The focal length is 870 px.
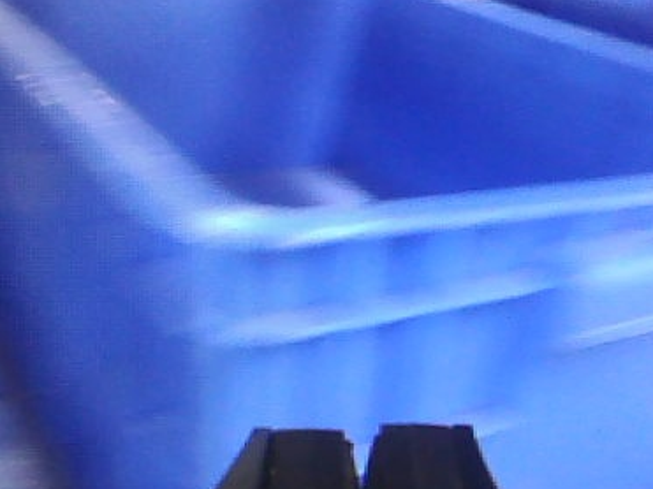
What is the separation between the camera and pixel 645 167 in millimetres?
415

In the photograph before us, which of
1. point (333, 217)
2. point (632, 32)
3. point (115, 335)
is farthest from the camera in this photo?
point (632, 32)

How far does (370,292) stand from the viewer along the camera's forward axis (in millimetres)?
240

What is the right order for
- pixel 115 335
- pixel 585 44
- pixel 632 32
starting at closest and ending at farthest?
1. pixel 115 335
2. pixel 585 44
3. pixel 632 32

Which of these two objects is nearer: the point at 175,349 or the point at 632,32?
the point at 175,349

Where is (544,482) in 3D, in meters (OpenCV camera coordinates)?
(0.084, 0.092, 0.335)

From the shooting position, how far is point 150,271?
0.829 feet

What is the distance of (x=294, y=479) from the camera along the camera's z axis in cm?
10.0

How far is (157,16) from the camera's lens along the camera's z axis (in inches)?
24.64

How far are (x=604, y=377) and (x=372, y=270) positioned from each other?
131 mm

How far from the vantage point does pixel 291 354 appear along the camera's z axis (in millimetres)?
243

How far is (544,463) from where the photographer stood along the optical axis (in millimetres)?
330

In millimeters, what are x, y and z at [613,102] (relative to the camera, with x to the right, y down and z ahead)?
(147, -73, 444)

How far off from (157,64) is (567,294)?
430 millimetres

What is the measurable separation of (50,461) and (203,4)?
14.93 inches

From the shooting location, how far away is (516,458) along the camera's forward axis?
320 millimetres

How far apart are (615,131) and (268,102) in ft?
1.03

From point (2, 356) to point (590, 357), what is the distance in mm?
280

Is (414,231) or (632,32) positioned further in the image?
(632,32)

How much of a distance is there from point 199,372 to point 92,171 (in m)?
0.08

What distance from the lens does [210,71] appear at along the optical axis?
0.66 metres

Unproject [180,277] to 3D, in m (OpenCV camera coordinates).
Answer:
(-0.039, 0.009, 0.234)
